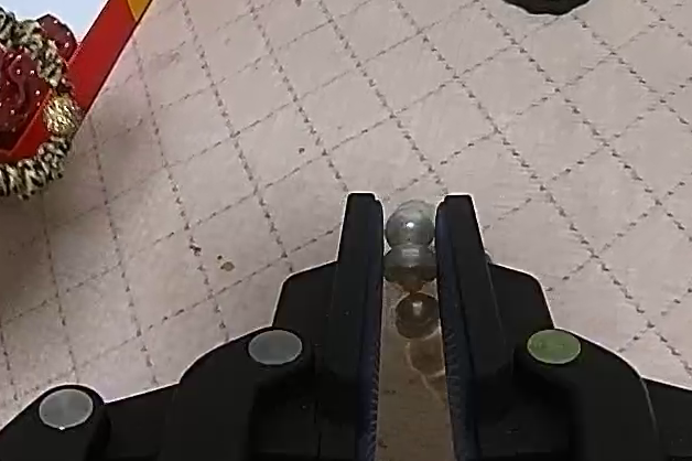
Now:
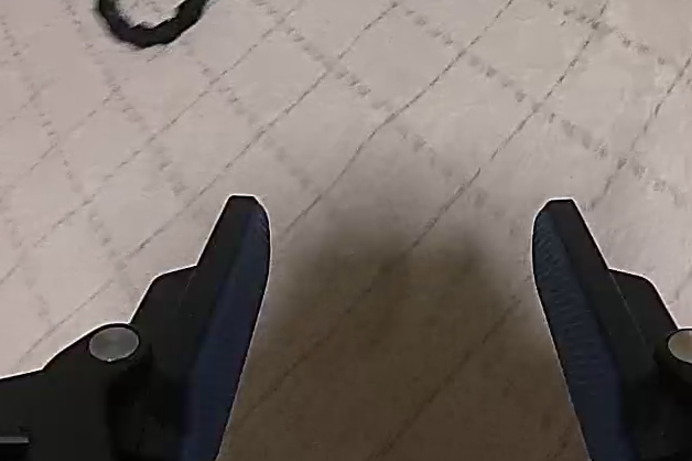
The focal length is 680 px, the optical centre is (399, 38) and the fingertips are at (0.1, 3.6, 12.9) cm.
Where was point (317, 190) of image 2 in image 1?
out of view
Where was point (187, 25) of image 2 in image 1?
[579, 4]
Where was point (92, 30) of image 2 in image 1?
out of view
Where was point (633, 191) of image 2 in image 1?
out of view
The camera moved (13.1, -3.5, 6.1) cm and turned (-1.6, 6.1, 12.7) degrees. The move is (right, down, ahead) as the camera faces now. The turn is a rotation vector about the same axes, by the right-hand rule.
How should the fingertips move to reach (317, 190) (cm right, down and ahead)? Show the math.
Same point in image 1: out of view, so can't triangulate
Depth ~ 20.5 cm
Right of the camera = (x - centre x) * depth / focal length = (317 - 399) * 20.5 / 680 = -2.5 cm
Down from the camera = (y - centre y) * depth / focal length = (190 - 38) * 20.5 / 680 = 4.6 cm
Offset = (right, down, depth) - fingertips = (-2.5, 4.6, 20.5) - (0.1, 3.6, 12.9) = (-2.6, 1.0, 7.6) cm
Would closing now pinch that exact spot? no
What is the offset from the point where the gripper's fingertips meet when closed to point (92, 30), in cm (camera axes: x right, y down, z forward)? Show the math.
Same point in image 1: out of view, so can't triangulate
Depth ~ 27.8 cm
Right of the camera ~ -13.6 cm
Down from the camera ~ -0.4 cm
Offset = (right, down, depth) - fingertips = (-13.6, -0.4, 27.8) - (0.1, 3.6, 12.9) = (-13.7, -4.0, 14.9) cm
Would closing now pinch that exact spot? no
